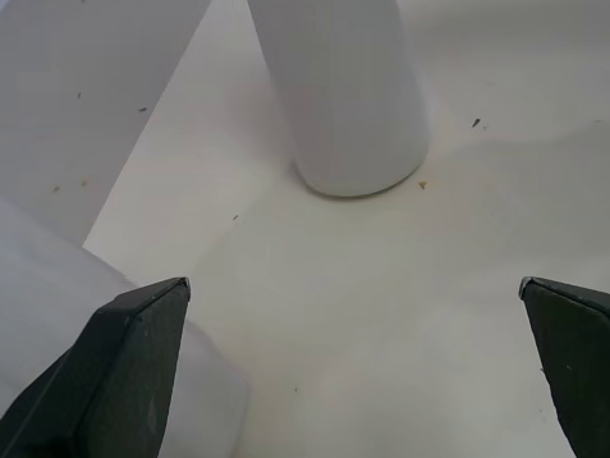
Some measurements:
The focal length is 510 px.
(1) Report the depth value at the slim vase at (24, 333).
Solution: 13.7 centimeters
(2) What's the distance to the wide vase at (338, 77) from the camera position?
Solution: 23.4 centimeters
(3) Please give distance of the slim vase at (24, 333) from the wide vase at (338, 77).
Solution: 16.5 centimeters
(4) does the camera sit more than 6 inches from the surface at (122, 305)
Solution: No
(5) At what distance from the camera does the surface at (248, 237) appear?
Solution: 29.6 centimeters
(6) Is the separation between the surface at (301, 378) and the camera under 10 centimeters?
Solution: No
